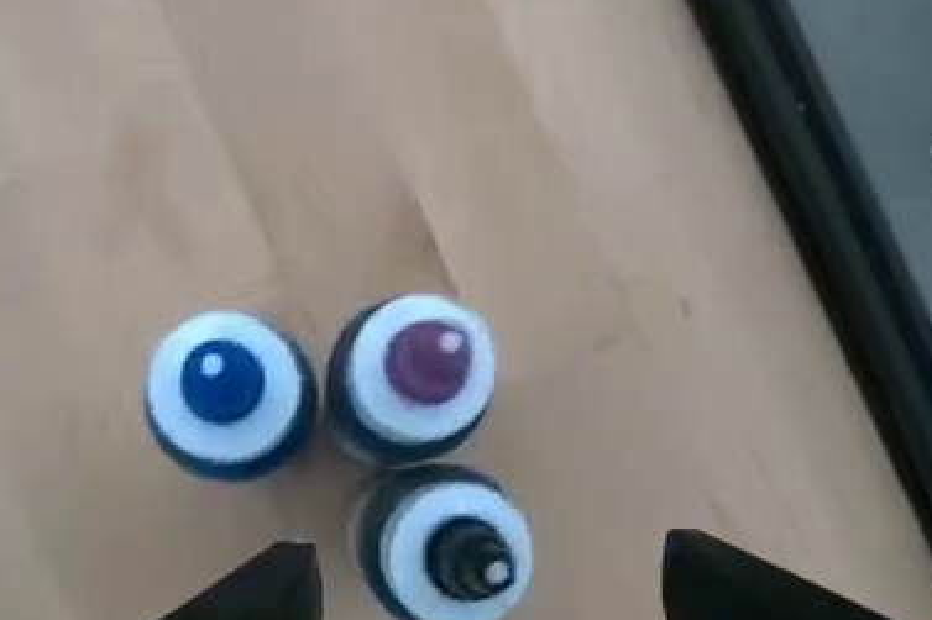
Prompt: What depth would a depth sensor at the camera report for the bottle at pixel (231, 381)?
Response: 13.6 cm

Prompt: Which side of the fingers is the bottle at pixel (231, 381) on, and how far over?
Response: left 4.4 cm

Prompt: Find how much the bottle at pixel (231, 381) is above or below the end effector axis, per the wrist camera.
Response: up 1.5 cm

